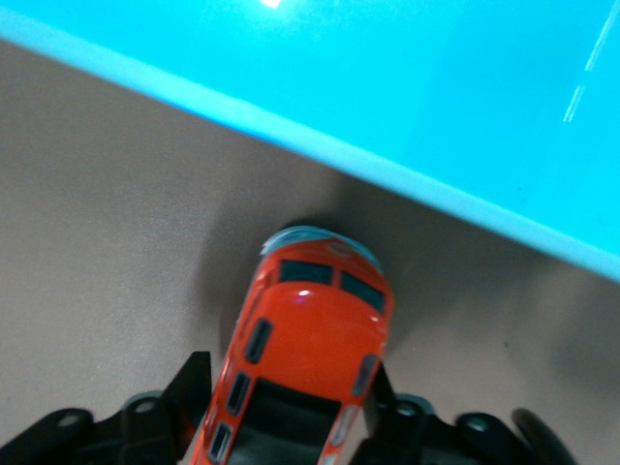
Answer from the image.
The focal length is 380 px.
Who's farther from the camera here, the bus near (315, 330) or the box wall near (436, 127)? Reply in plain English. The box wall is further away.
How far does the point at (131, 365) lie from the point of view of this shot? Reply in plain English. Close to 164 millimetres.
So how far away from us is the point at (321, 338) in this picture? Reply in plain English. About 107 millimetres.
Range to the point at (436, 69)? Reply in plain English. About 150 millimetres.
